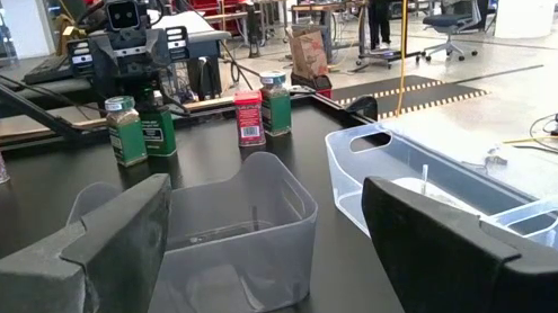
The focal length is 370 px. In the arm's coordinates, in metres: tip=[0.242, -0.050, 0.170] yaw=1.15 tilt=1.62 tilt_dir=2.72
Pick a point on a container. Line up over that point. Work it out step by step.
Container: at (492, 187)
Spot straight below the gripper: below the image
Gap right in the image: about 0.253 m
Gap up in the image: about 0.258 m
Image right, in the arm's axes = (cos(yaw), sin(yaw)) = (cos(1.15), sin(1.15)) = (0.408, 0.913)
Image up, in the arm's axes = (-sin(yaw), cos(yaw)) = (-0.913, 0.408)
Move = gap right * image right + gap up * image up = 0.253 * (0.408, 0.913) + 0.258 * (-0.913, 0.408) = (-0.132, 0.336) m
New position = tip + move = (0.242, -0.050) + (-0.132, 0.336) = (0.110, 0.286) m
Length of the move = sqrt((-0.132)^2 + 0.336^2) = 0.361 m
Lined up before moving (within 0.02 m)? 0.361 >= 0.02, so no
